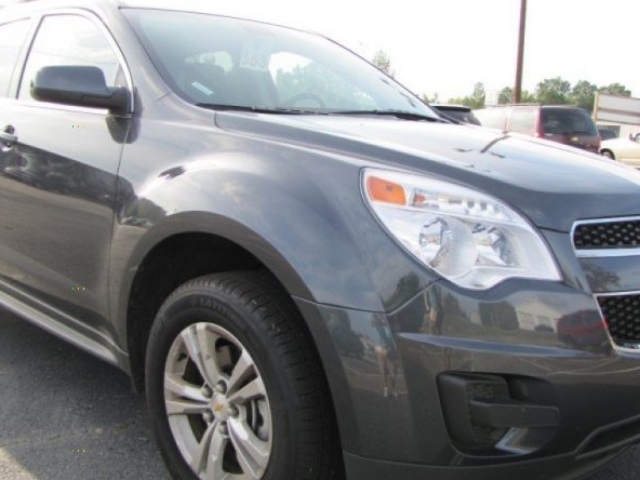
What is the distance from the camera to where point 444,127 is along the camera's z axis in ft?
9.48

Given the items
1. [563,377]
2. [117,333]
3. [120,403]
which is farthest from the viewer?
[120,403]

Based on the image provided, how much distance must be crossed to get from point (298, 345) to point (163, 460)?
32.6 inches

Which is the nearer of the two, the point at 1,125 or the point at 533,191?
the point at 533,191

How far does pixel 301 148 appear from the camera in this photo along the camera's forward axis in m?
2.12

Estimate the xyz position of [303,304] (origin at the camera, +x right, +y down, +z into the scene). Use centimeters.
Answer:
(-5, 18, 191)

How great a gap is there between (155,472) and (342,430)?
103cm

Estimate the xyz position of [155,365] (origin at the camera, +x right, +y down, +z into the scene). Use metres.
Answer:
(-0.56, 0.43, 2.36)

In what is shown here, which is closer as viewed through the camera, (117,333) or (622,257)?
(622,257)

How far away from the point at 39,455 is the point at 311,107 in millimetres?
1763

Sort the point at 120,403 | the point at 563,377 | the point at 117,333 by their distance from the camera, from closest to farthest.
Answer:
the point at 563,377, the point at 117,333, the point at 120,403

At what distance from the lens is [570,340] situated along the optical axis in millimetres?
1816

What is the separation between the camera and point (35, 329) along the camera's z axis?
409 cm

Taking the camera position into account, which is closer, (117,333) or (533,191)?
(533,191)

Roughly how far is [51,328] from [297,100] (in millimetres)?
1437

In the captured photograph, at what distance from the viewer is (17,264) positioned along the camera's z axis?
3.10 meters

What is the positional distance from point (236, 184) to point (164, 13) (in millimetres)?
1320

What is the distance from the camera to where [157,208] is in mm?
2317

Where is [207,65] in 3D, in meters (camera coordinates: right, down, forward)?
(-0.47, -0.72, 2.84)

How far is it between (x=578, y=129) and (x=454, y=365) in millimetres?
14043

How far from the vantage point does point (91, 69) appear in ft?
8.37

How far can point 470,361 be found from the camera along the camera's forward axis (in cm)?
178

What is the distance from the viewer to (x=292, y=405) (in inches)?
75.7
